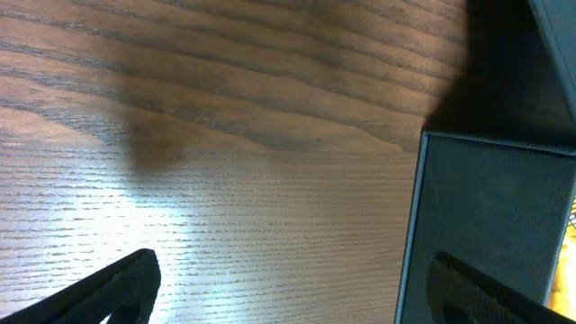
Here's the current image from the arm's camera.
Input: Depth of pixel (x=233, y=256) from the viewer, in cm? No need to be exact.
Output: About 16cm from the camera.
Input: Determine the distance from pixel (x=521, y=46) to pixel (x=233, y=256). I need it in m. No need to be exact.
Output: About 0.23m.
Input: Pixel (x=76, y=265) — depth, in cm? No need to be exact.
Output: 14cm.
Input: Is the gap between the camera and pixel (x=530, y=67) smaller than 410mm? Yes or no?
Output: yes
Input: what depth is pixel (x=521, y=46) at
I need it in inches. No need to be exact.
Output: Somewhere near 8in.
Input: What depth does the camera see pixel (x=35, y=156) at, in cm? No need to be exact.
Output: Estimated at 12cm.
